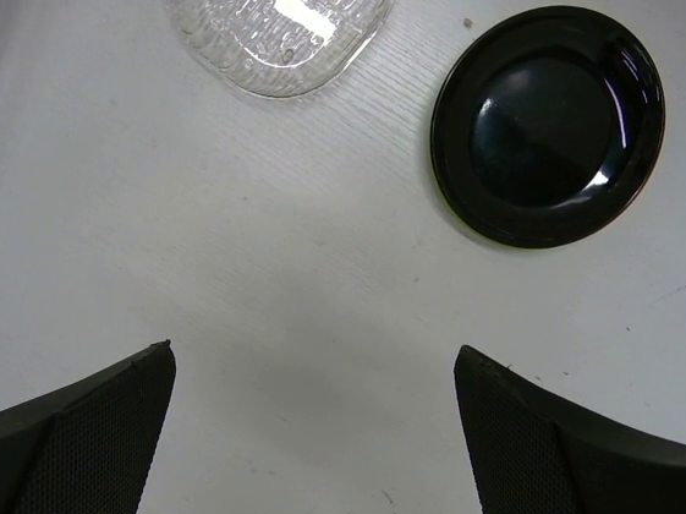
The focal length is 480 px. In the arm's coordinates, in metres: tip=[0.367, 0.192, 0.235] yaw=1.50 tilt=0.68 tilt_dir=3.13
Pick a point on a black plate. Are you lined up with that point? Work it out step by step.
Black plate: at (548, 125)
Spot straight below the gripper: (339, 261)
Offset right in the picture ≈ 0.139 m
Offset up in the picture ≈ 0.097 m
Picture right, in the arm's axes = (cos(yaw), sin(yaw)) = (cos(1.50), sin(1.50)) = (0.071, 0.997)
Picture up, in the arm's axes = (-sin(yaw), cos(yaw)) = (-0.997, 0.071)
Move = offset right × picture right + offset up × picture up = 0.139 × (0.071, 0.997) + 0.097 × (-0.997, 0.071) = (-0.087, 0.145) m
New position = tip + move = (0.367, 0.192) + (-0.087, 0.145) = (0.280, 0.337) m
Distance to move = √((-0.087)² + 0.145²) = 0.169 m
Lined up (within 0.02 m)? 0.169 ≥ 0.02, so no
